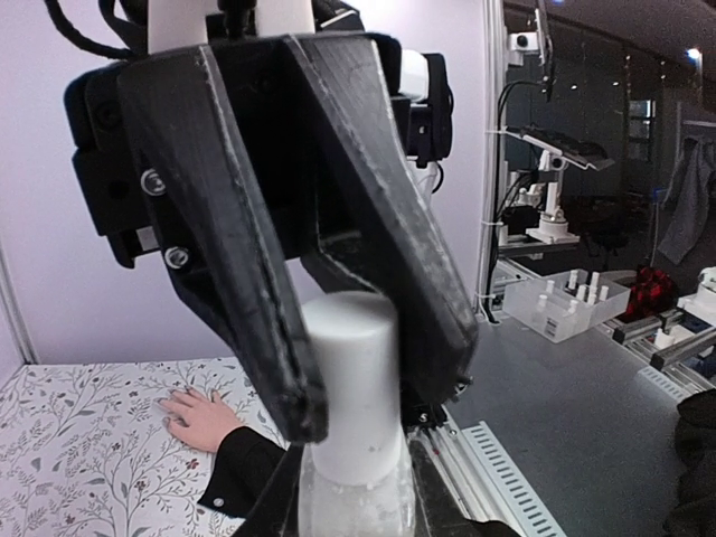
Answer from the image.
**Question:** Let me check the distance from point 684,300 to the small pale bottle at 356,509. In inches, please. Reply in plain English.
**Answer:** Approximately 40.3 inches.

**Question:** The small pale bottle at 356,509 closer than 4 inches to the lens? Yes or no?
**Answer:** yes

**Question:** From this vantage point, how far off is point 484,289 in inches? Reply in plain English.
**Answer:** It's roughly 30.6 inches from the lens.

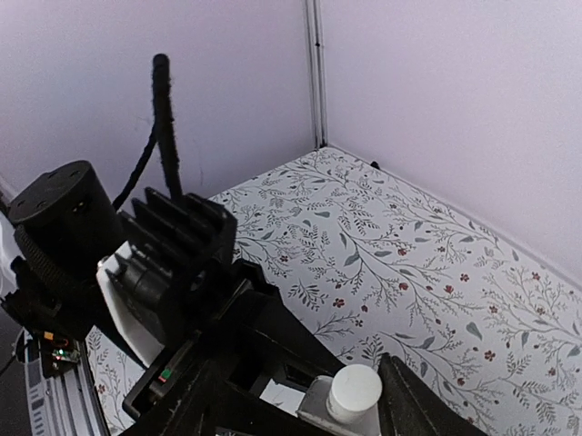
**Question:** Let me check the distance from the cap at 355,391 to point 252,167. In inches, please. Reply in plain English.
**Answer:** Approximately 29.6 inches.

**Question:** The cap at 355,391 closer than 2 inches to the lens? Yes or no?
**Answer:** no

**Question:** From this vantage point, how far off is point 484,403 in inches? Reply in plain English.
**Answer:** It's roughly 11.2 inches from the lens.

